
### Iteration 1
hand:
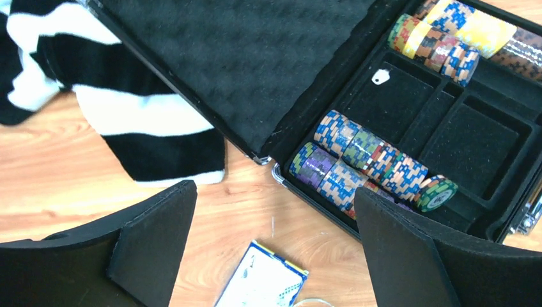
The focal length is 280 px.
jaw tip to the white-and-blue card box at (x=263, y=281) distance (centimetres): 15.9

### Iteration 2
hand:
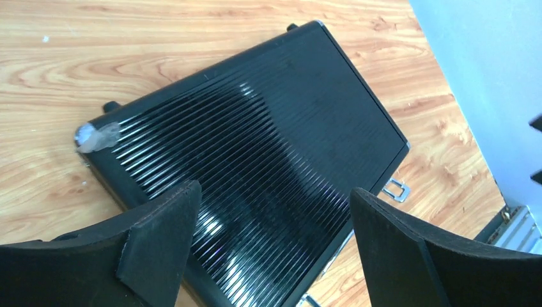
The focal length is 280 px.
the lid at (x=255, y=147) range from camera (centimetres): 24.0
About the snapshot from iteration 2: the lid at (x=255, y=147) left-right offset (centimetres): left 1.8
